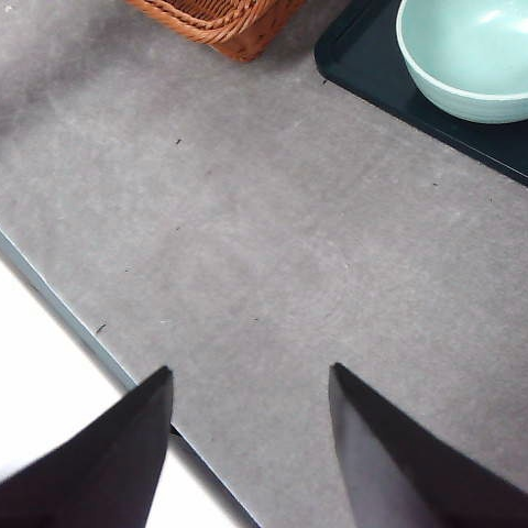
Operator: Side of the teal bowl at pixel (493,61) with respect to the end effector: left or right?
Robot: With the gripper as reference, the teal bowl at pixel (493,61) sits to the right.
Operator: Suppose you drive the end effector forward by 10 cm. Would you still come up short of the teal bowl at pixel (493,61)? True or false?
Robot: True.
Operator: tell me up or down in the wrist image to point at the teal bowl at pixel (493,61)
Robot: To face the teal bowl at pixel (493,61) head-on, the arm should shift in its camera frame up.
